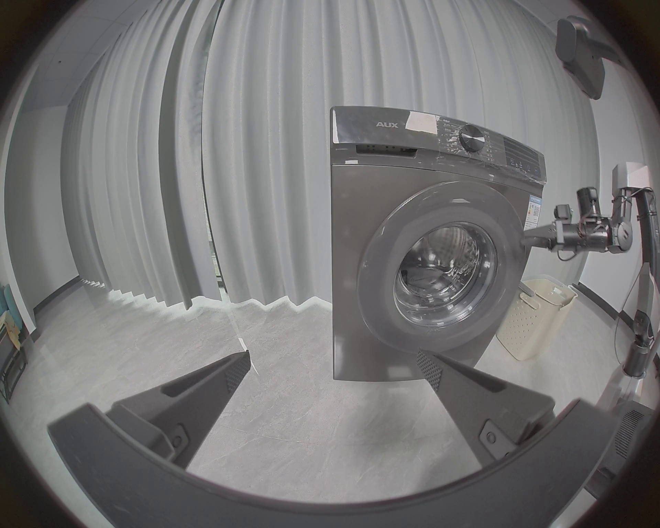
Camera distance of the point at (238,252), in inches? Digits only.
38.7
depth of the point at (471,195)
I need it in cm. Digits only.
31.8
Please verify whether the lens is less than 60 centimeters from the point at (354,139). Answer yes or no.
yes
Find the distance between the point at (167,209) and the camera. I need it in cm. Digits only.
71.4
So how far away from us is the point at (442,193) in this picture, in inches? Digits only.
12.8
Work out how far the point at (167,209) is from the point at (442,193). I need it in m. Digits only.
1.165
